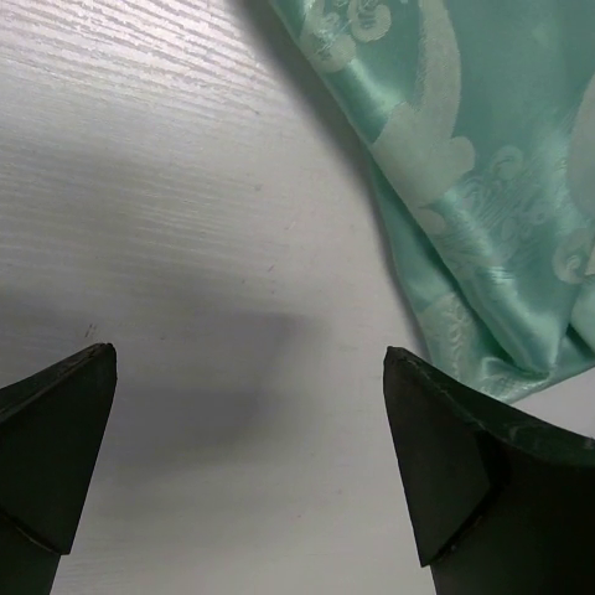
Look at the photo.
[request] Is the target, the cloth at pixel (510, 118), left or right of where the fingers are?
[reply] right
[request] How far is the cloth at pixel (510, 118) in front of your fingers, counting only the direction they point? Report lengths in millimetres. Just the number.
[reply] 67
